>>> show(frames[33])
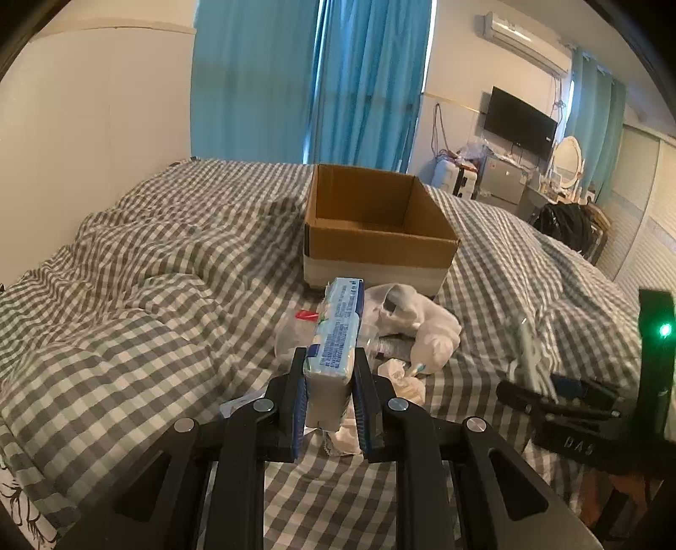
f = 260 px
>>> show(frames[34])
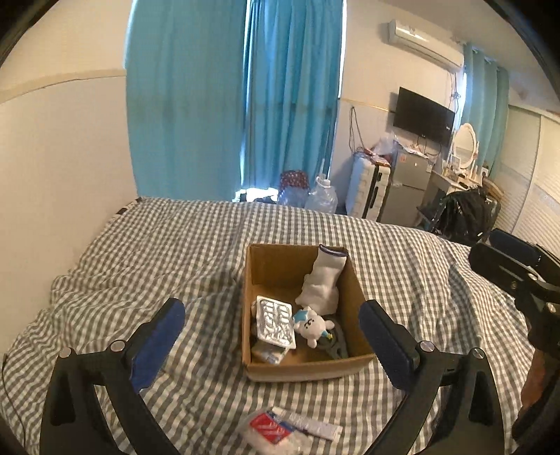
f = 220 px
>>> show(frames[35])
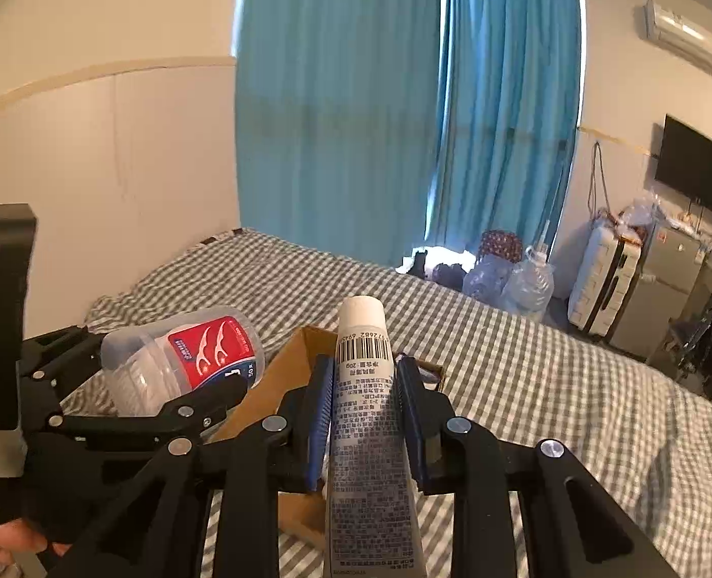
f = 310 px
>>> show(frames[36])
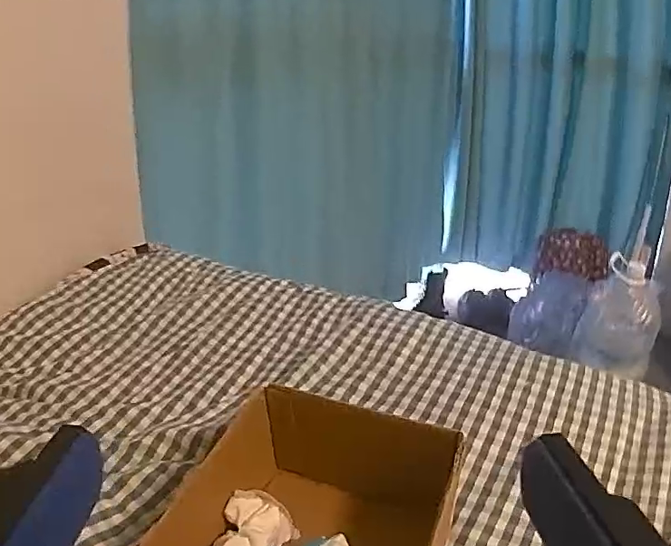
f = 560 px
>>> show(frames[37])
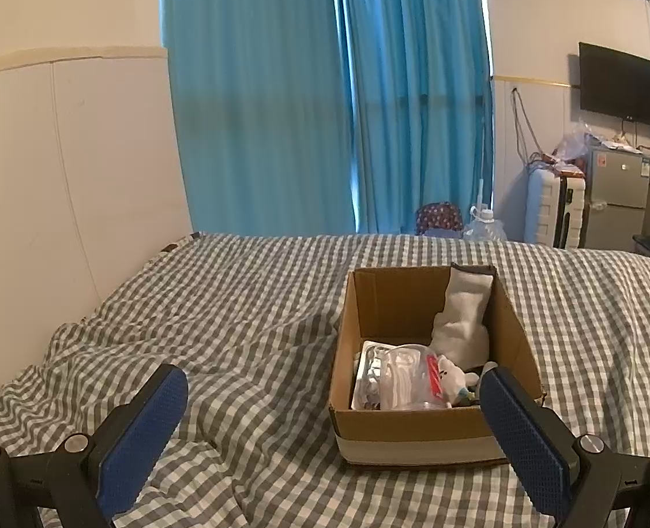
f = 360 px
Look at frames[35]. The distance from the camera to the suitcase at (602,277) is 1275 millimetres.
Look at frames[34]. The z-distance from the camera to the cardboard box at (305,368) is 230 millimetres.
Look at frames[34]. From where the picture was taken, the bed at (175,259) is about 474 millimetres away.
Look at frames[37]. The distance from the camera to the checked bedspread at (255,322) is 529 millimetres.
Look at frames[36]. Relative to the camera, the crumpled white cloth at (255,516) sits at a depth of 427 millimetres.
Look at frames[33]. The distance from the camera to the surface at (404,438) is 64 millimetres.
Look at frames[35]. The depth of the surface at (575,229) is 1620 millimetres.
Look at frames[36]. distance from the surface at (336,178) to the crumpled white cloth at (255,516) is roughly 1244 millimetres
